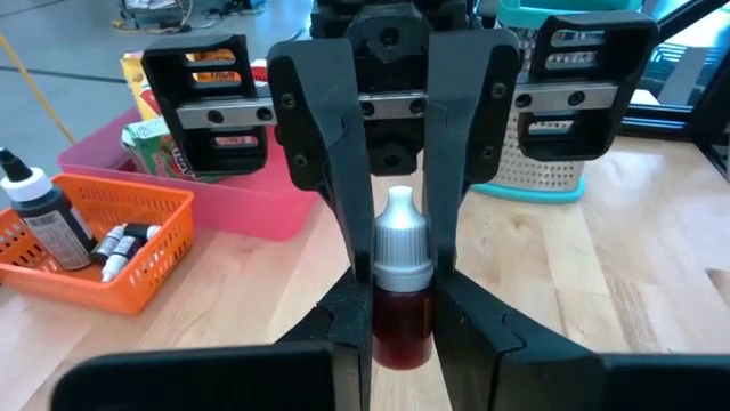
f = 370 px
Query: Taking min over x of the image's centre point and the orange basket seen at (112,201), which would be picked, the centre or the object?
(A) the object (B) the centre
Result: A
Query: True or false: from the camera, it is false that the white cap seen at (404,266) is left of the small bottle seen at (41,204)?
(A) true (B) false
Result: A
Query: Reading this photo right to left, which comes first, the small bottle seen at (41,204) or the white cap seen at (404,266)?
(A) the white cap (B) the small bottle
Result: A
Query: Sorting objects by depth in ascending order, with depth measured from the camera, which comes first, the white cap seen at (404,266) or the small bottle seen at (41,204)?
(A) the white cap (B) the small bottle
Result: A
